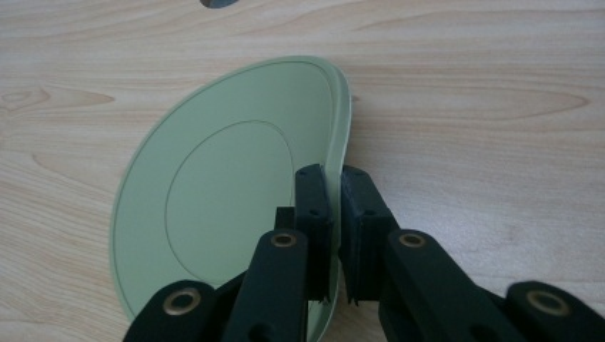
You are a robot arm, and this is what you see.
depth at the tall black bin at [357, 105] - Can't see any tall black bin
the spot at pixel [448, 57] compared to the spot at pixel [418, 250], nearer - The spot at pixel [418, 250]
green plate pixel - [236, 193]
the spot at pixel [500, 56] distance from viewpoint - 5.9 inches
table position in the image - [463, 107]
